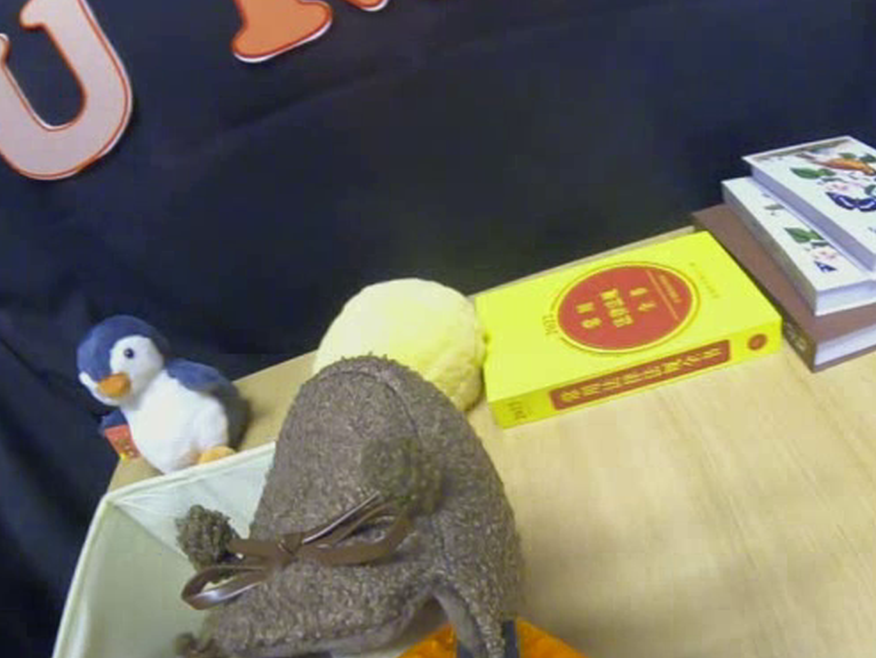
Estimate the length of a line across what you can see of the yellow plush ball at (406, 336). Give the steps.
Actual size ≈ 14.2 cm
Edges: (333, 320), (484, 354)
Size in the image = √((484 − 333)² + (354 − 320)²) = 155 px
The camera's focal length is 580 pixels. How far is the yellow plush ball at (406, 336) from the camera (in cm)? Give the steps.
Depth = focal length × actual size / size in the image = 580 × 14.2 / 155 = 53.1 cm
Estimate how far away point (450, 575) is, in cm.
14.2
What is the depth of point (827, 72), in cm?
55.9
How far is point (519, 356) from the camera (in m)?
0.531
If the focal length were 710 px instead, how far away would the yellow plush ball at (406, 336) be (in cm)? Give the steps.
Depth = focal length × actual size / size in the image = 710 × 14.2 / 155 = 65.0 cm
